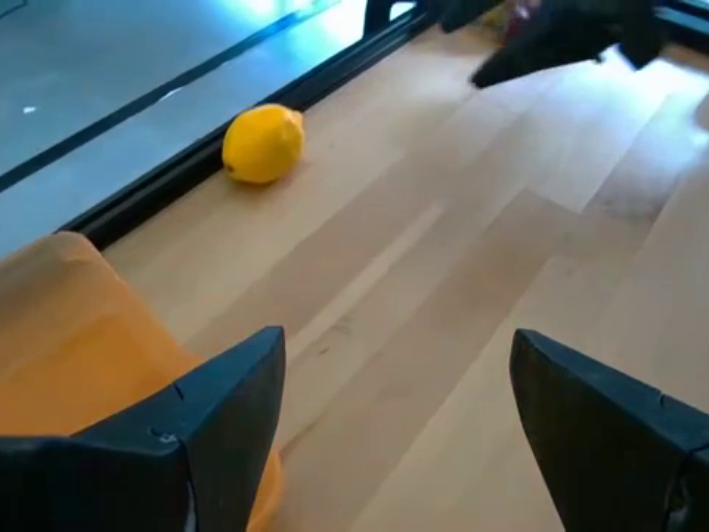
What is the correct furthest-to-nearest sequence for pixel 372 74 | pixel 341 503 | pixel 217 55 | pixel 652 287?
pixel 217 55 → pixel 372 74 → pixel 652 287 → pixel 341 503

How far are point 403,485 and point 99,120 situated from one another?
5.999 feet

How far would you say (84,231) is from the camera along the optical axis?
1.038ft

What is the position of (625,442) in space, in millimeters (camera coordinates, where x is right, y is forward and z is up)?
(39, 68, -25)

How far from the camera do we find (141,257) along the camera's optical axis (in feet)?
1.069

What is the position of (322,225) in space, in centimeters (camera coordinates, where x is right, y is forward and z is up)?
(-2.4, 35.1, 3.0)

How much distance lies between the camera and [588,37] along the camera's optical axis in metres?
0.293

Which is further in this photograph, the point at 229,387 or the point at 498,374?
the point at 498,374

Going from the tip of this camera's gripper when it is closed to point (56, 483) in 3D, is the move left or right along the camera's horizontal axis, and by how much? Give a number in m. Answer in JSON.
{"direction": "left", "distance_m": 0.035}

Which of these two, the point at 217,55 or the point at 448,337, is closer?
the point at 448,337

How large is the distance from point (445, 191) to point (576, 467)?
31.3 centimetres

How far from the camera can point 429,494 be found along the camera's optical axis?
9.75 inches

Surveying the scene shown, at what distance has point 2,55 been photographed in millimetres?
1885

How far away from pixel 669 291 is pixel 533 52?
0.613ft

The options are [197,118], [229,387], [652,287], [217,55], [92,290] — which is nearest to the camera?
[229,387]

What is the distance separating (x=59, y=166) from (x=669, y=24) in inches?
65.52

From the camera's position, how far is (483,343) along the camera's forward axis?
301 millimetres

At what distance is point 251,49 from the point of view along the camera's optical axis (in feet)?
6.523

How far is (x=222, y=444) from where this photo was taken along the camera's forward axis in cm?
7.2

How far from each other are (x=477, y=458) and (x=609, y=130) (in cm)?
32.7

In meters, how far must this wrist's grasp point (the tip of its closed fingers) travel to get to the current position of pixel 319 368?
0.183

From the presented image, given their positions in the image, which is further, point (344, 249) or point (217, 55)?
point (217, 55)

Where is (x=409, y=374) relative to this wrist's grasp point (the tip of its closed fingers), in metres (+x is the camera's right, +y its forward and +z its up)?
(0.025, 0.177, -0.045)

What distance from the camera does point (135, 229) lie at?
13.35 inches

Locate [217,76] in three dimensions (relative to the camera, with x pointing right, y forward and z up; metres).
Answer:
(-0.537, 1.866, 0.744)

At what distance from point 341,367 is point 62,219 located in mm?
1439

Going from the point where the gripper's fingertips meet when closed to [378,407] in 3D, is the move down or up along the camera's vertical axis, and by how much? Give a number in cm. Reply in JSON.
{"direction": "down", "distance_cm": 6.1}
